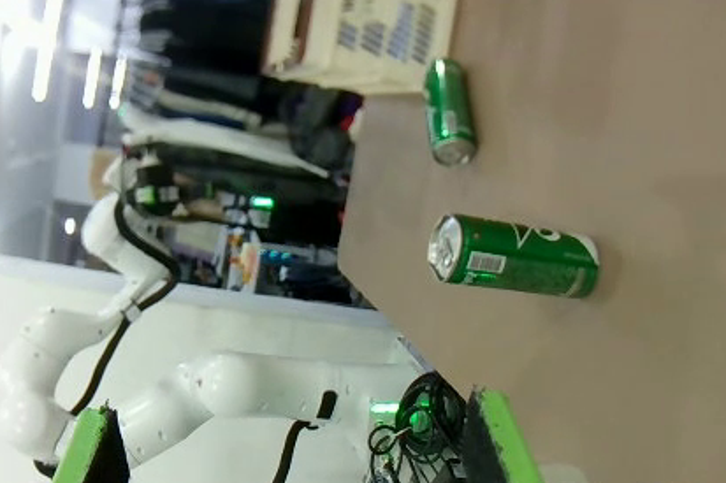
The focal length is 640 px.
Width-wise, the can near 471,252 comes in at 4.8cm.
